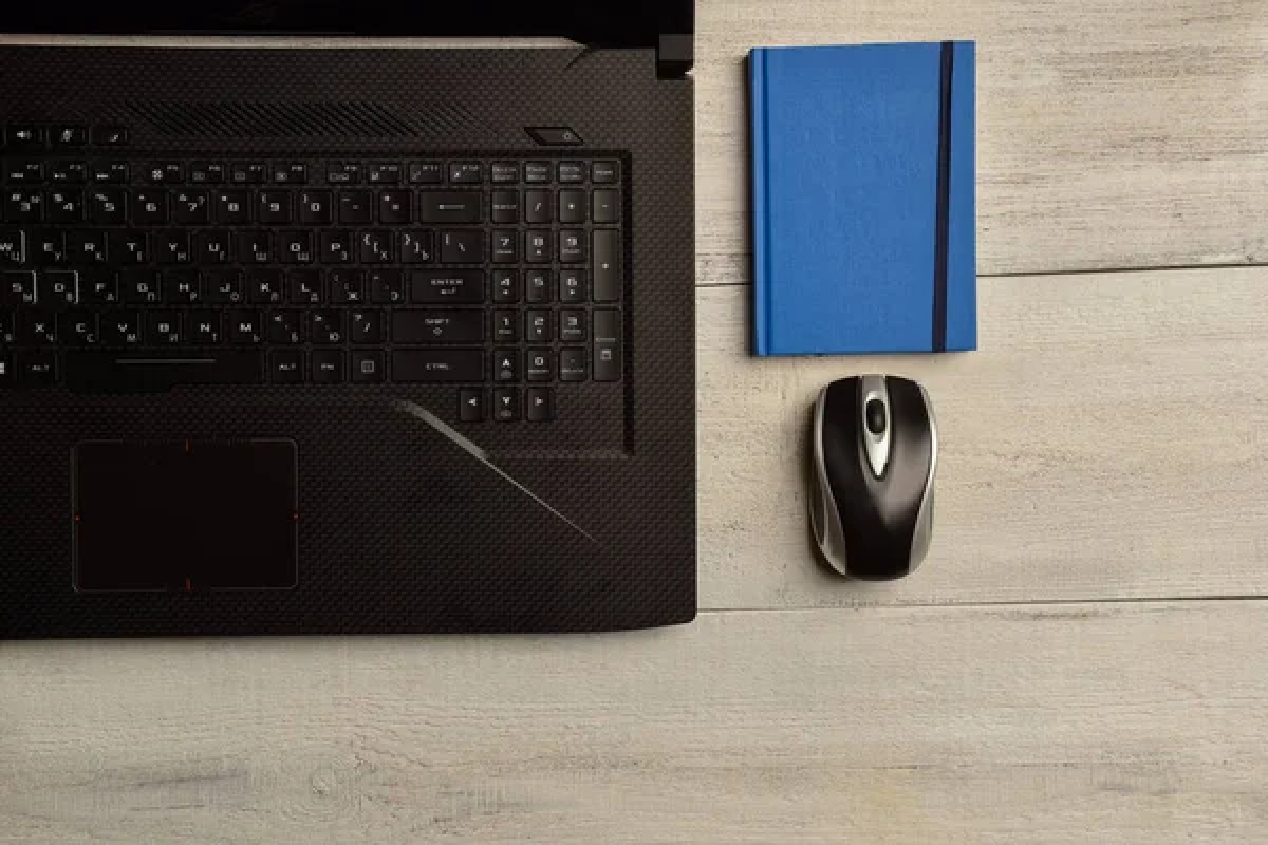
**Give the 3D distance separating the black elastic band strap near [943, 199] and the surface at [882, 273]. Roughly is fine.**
5cm or so.

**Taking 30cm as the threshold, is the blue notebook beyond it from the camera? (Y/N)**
Y.

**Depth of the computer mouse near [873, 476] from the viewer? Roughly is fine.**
It's about 77cm away.

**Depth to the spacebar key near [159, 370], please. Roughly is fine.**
The camera is 78cm from the spacebar key near [159, 370].

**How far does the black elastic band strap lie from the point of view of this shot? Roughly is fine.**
Close to 80cm.

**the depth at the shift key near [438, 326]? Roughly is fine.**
Maybe 79cm.

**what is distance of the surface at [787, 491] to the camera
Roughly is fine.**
That's 81cm.

